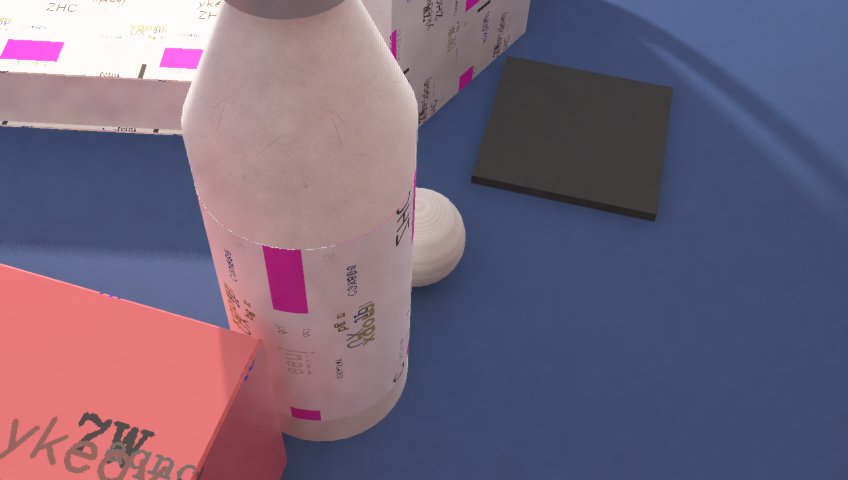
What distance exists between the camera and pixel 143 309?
235 millimetres

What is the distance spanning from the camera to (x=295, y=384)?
26.7 centimetres

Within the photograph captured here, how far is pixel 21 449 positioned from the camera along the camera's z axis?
0.211 meters

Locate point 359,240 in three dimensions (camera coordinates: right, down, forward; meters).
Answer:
(-0.015, 0.000, 0.218)

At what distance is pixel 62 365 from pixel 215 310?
10.1cm

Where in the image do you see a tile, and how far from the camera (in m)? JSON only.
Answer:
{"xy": [576, 138], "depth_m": 0.376}

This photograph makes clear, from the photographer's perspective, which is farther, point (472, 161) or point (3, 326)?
point (472, 161)

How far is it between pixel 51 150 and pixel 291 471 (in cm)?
17.1

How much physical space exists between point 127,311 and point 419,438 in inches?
4.24

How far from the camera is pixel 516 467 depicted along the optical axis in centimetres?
29.3

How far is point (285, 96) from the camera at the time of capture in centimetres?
18.9

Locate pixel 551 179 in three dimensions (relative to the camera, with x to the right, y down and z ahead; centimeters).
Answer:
(5.0, -2.4, 36.2)

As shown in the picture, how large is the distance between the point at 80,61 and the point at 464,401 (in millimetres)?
197

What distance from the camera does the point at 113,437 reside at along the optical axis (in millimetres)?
214

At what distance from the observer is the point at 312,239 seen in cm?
21.2

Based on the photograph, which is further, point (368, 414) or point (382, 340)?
point (368, 414)

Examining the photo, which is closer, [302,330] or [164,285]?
[302,330]

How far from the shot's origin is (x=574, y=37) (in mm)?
421
